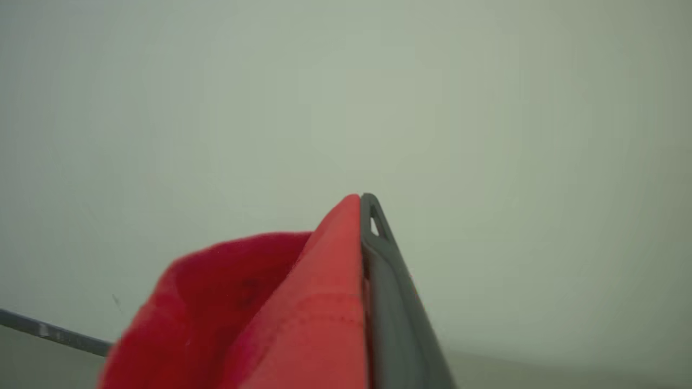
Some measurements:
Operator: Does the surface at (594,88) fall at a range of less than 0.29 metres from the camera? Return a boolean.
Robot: false
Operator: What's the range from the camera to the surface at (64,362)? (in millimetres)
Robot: Around 593 millimetres.
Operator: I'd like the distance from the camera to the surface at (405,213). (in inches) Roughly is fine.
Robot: About 23 inches from the camera.
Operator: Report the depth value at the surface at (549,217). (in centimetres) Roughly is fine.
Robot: About 55 centimetres.
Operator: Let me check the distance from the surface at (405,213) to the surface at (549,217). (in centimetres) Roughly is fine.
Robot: Somewhere around 30 centimetres.
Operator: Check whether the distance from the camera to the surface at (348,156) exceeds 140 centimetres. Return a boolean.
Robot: false
